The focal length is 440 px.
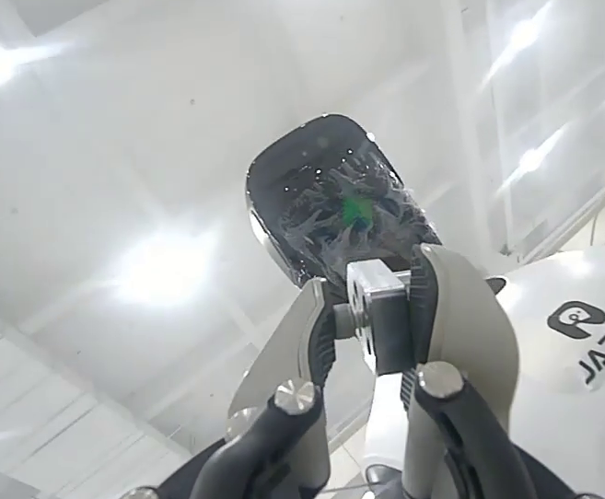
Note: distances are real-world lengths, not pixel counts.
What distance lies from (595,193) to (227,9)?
4.27 metres

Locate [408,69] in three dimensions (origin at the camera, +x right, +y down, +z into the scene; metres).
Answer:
(0.890, -1.442, 3.495)

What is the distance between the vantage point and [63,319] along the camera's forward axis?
3.77 m

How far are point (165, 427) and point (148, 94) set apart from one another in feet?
10.42

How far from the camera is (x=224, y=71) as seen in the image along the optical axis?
127.56 inches

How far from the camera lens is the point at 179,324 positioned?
404.1cm

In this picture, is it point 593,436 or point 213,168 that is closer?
point 593,436

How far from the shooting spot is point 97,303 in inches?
148.97

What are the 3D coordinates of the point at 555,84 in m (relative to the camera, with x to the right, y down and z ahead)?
(2.364, -1.537, 3.845)

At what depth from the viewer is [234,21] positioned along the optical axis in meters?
3.11

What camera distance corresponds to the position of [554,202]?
4.53 m

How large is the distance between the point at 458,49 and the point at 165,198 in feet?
8.46

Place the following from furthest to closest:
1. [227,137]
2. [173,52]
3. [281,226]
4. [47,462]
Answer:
[47,462] > [227,137] > [173,52] > [281,226]

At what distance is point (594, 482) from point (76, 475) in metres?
5.20

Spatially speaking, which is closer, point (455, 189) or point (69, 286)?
point (69, 286)

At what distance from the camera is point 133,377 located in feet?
13.70

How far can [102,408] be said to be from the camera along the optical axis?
13.527 ft
